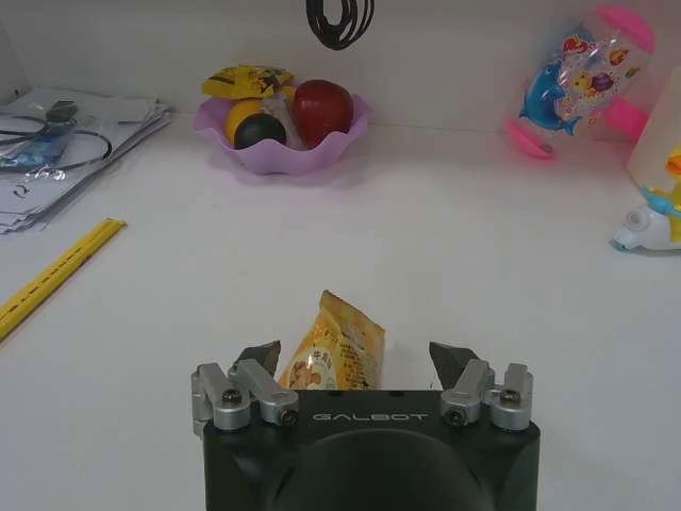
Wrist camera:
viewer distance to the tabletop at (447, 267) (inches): 15.0
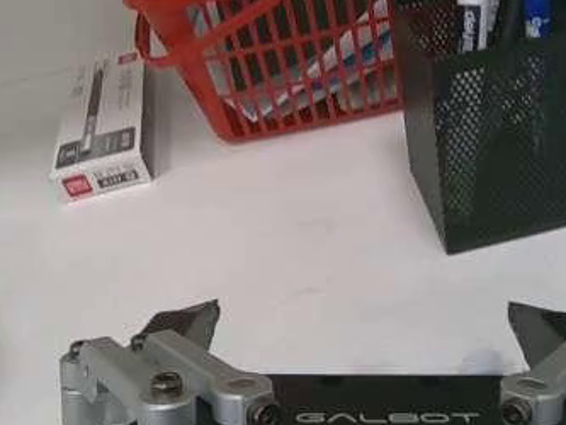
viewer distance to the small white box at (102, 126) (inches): 17.4
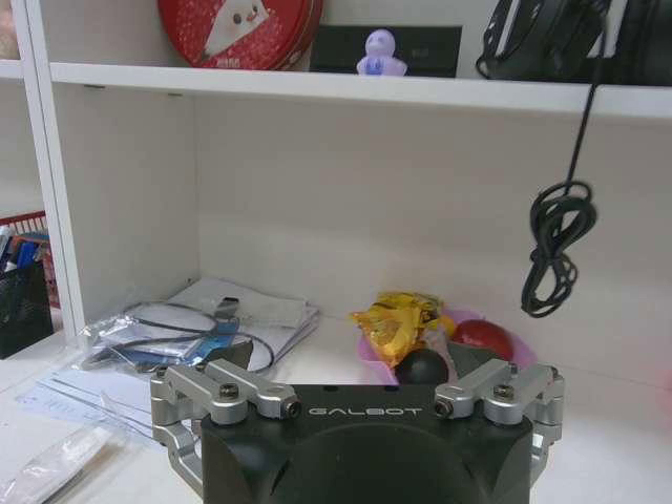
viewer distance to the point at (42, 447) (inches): 15.2
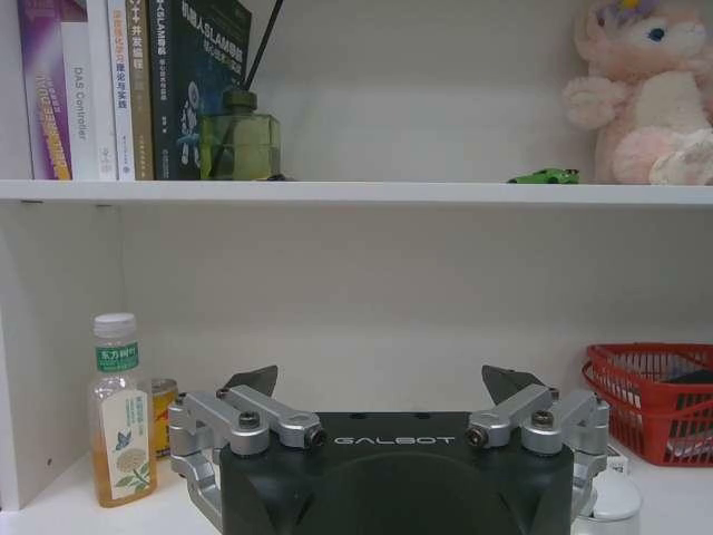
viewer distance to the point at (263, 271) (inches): 26.7
